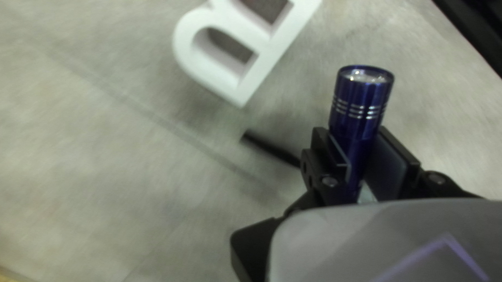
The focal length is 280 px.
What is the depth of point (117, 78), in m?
0.187
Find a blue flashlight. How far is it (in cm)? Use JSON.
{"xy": [365, 81], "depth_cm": 12.9}
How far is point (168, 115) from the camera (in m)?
0.200
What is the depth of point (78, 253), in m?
0.313
